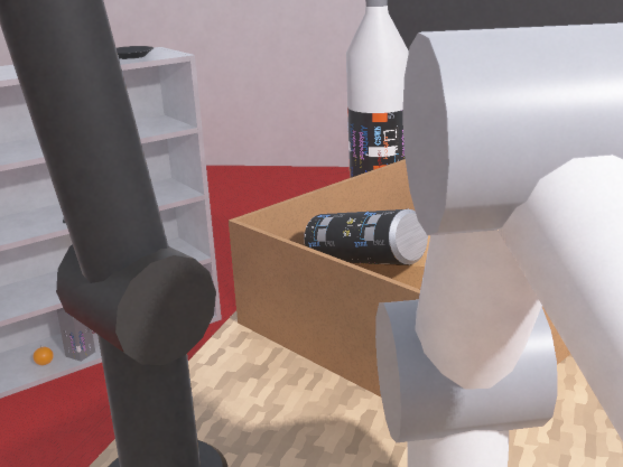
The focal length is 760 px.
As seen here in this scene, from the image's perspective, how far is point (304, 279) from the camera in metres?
0.72

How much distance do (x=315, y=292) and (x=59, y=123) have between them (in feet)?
1.14

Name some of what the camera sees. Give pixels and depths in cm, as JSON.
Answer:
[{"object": "bottle", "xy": [375, 90], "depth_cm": 104.2}, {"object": "can", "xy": [369, 236], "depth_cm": 72.6}]

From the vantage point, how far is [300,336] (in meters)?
0.76

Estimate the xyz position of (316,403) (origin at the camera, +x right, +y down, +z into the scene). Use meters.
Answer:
(0.005, 0.153, 0.688)

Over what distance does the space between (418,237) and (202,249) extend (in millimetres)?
2019

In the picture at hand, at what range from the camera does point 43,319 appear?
2.63 metres

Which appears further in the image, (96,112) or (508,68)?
(96,112)

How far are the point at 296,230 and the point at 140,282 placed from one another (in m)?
0.41

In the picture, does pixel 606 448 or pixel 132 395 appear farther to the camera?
pixel 606 448

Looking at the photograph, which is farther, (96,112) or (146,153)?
(146,153)

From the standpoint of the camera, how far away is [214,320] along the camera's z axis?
2.73m

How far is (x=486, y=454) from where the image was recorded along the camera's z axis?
44.4 cm

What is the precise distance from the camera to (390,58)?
102.8 centimetres

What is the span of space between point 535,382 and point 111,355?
0.26 meters

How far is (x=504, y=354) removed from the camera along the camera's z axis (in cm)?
39.0

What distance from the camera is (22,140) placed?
2406mm

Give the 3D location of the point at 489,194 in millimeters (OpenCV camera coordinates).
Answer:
(66, -14, 278)
